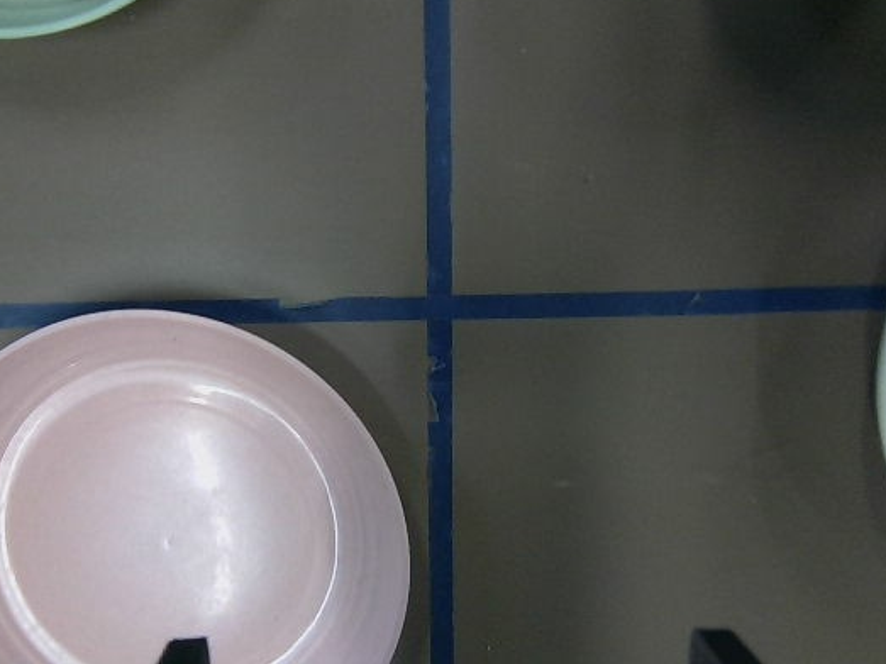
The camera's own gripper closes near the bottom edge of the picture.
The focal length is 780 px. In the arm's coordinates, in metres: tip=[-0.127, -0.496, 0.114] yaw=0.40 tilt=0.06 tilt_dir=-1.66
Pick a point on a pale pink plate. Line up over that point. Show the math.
Pale pink plate: pixel (139, 478)
Going straight down, the gripper lands at: (427, 471)
Offset right in the image: about -0.106 m
Offset up in the image: about -0.002 m
Image right, in the arm's axes = (cos(yaw), sin(yaw)) = (cos(0.40), sin(0.40)) = (0.921, 0.389)
Image up, in the arm's axes = (-sin(yaw), cos(yaw)) = (-0.389, 0.921)
Move = offset right * image right + offset up * image up = -0.106 * (0.921, 0.389) + (-0.002) * (-0.389, 0.921) = (-0.097, -0.043) m
Target = tip + move = (-0.127, -0.496) + (-0.097, -0.043) = (-0.224, -0.539) m
Distance to move = sqrt((-0.097)^2 + (-0.043)^2) = 0.106 m
Lined up before the move (within 0.02 m)? 0.106 >= 0.02, so no
